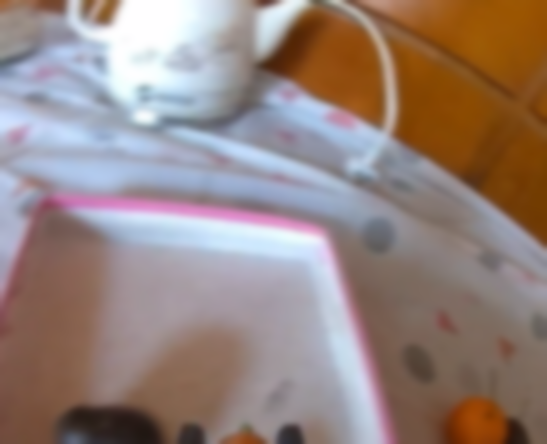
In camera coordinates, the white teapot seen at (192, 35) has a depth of 33.2 cm.
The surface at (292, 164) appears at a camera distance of 35.0 cm.
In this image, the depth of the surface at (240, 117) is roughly 44.1 cm.
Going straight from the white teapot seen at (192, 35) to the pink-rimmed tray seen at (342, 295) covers 25.7 cm.
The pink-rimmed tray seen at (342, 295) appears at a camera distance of 23.7 cm.
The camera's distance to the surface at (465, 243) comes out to 36.7 cm.
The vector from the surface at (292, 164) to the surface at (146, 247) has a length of 15.5 cm.
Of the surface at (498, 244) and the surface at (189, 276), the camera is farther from the surface at (498, 244).
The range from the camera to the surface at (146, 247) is 24.7 cm.
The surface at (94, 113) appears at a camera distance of 36.2 cm.
